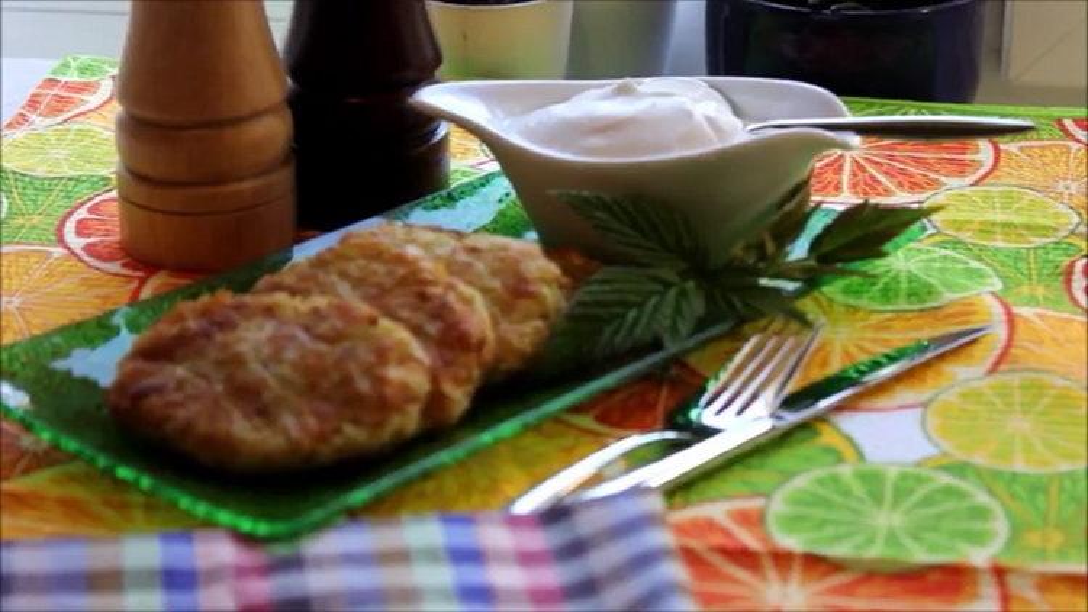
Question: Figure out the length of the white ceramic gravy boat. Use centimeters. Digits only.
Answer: 15.7

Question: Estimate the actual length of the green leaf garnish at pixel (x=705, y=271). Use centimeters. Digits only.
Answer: 13.4

